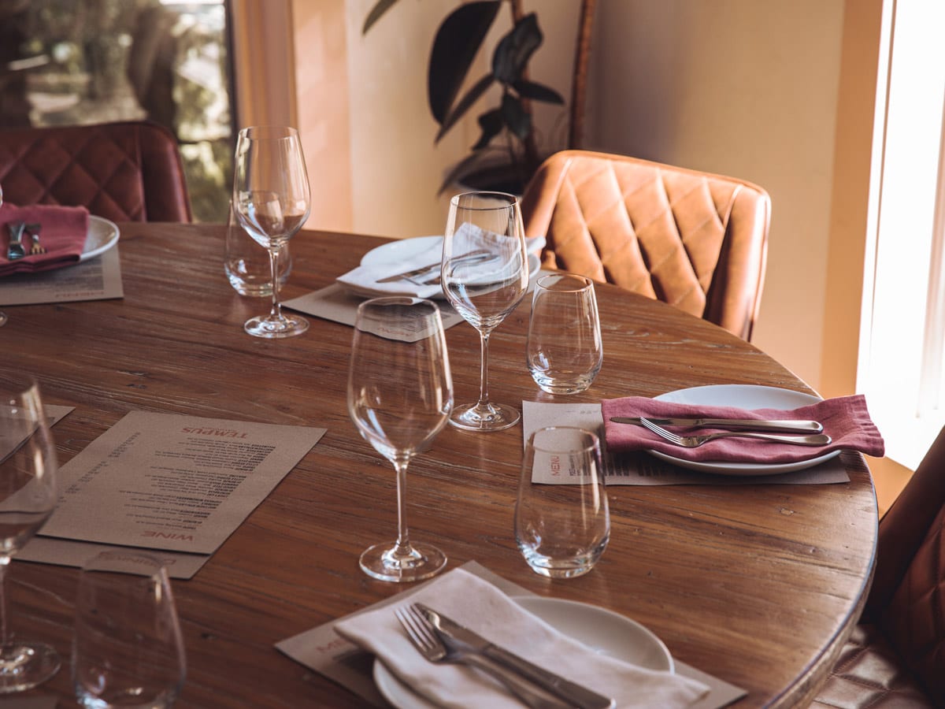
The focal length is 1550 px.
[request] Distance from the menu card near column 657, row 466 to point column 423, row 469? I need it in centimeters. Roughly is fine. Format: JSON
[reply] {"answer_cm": 20}
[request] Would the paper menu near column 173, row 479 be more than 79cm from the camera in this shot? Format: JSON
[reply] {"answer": true}
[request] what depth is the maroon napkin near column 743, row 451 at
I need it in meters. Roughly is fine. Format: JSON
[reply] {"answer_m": 1.32}
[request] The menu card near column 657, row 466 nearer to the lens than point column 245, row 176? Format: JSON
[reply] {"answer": true}
